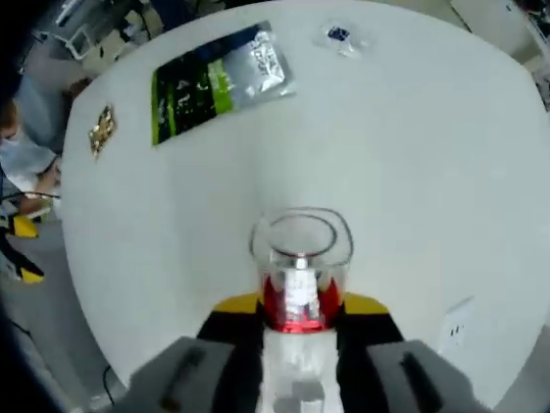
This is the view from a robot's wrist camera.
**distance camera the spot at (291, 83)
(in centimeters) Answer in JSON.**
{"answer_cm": 17.5}

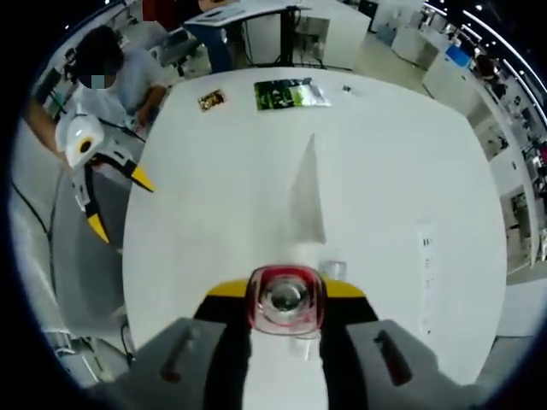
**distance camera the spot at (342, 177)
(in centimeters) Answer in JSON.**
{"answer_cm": 29.8}

